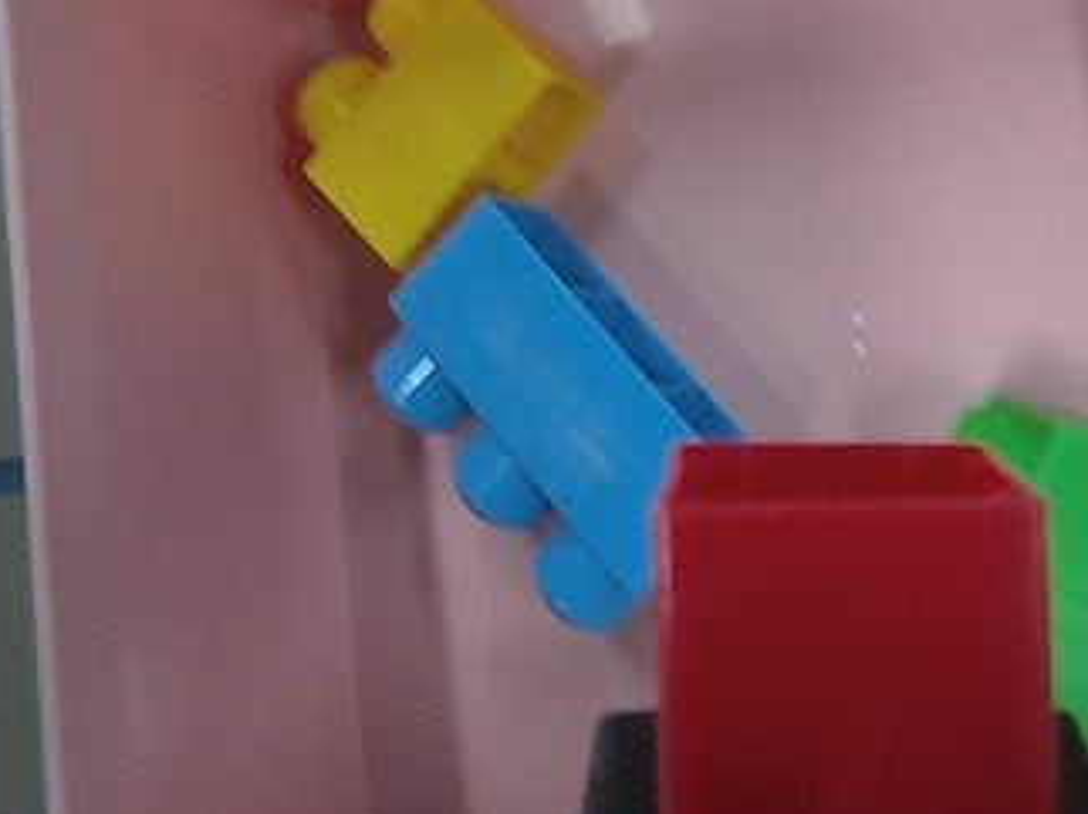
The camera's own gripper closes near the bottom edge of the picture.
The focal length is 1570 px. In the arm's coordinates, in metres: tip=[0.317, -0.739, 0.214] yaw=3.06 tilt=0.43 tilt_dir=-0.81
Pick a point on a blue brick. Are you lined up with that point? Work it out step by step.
Blue brick: at (522, 339)
Where the gripper would land: (835, 805)
Error right in the image ≈ -0.120 m
Error up in the image ≈ 0.070 m
Image right, in the arm's axes = (cos(yaw), sin(yaw)) = (cos(3.06), sin(3.06)) = (-0.997, 0.082)
Image up, in the arm's axes = (-sin(yaw), cos(yaw)) = (-0.082, -0.997)
Move = error right × image right + error up × image up = -0.120 × (-0.997, 0.082) + 0.070 × (-0.082, -0.997) = (0.114, -0.080) m
New position = tip + move = (0.317, -0.739) + (0.114, -0.080) = (0.431, -0.819) m
Length of the move = √(0.114² + (-0.080)²) = 0.139 m
Lined up (within 0.02 m)? 0.139 ≥ 0.02, so no
